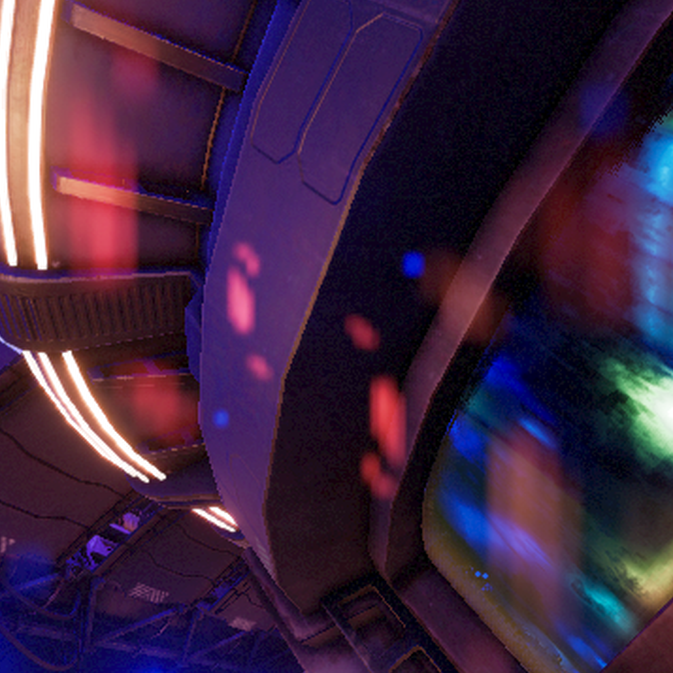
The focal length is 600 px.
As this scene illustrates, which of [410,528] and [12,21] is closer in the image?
[12,21]

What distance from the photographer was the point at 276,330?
2304mm

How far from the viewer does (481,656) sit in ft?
10.8

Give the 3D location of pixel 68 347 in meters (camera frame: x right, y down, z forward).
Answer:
(-1.60, 0.07, 3.49)

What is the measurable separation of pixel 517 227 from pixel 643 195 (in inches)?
16.1

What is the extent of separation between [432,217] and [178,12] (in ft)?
5.37

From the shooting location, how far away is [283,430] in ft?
8.14

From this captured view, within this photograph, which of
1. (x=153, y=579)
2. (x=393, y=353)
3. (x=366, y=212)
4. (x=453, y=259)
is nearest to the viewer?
(x=366, y=212)

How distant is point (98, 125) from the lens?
291cm

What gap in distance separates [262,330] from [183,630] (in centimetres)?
1934

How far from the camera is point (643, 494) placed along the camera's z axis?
81.8 inches

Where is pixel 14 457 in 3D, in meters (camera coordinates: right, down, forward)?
(-4.89, 1.83, 8.80)

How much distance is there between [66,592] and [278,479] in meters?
14.1

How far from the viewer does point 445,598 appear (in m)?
3.49

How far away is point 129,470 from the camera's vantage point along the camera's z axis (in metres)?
4.73

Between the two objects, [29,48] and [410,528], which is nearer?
[29,48]

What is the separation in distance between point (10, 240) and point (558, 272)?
2.68 metres

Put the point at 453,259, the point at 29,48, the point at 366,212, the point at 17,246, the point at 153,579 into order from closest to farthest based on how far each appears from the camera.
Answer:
the point at 366,212 → the point at 453,259 → the point at 29,48 → the point at 17,246 → the point at 153,579

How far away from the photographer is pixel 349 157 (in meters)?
1.96

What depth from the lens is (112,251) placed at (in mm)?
3303

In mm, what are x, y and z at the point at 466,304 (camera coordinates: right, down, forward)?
(482, -117, 2305)

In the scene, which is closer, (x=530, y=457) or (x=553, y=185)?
(x=553, y=185)

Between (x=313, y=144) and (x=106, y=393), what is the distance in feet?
8.56
